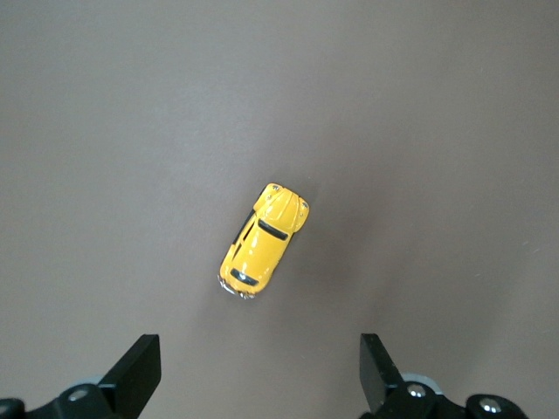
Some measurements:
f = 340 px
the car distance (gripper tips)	0.135 m.
